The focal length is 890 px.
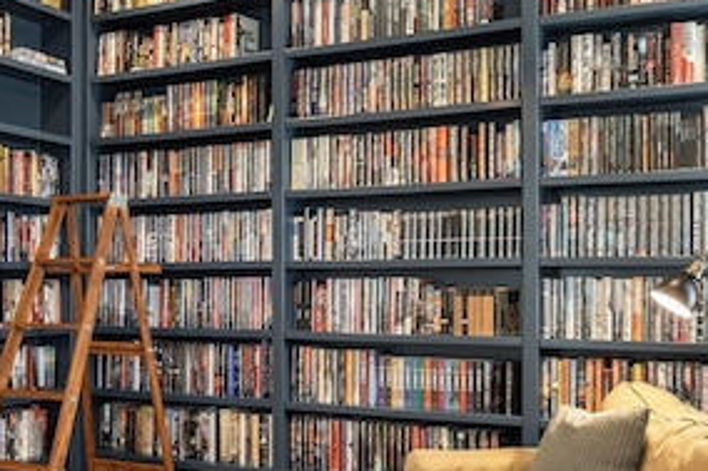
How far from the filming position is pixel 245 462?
3.81m

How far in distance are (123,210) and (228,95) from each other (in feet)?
2.30

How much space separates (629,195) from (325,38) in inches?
55.2

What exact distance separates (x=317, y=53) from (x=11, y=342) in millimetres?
1705

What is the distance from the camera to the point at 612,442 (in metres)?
2.42

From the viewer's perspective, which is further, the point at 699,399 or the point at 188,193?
the point at 188,193

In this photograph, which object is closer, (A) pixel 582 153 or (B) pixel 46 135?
(A) pixel 582 153

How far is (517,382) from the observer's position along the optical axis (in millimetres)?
3345

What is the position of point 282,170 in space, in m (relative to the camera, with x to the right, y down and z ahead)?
(-0.30, -0.27, 3.77)

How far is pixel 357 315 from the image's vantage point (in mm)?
3650

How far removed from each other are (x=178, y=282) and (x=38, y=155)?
0.89 meters

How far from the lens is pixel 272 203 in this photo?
3.81 meters

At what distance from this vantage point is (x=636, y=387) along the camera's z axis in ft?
9.32

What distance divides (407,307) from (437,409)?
0.42 meters

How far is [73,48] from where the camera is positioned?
4230 mm

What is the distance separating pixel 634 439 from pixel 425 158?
153 centimetres

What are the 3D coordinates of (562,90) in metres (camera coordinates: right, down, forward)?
(0.76, -0.53, 3.32)

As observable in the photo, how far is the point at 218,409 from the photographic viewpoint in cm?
391

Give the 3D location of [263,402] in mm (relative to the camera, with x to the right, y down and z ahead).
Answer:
(-390, 716, 3762)

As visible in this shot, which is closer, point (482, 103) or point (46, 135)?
point (482, 103)

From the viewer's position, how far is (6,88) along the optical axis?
13.7ft
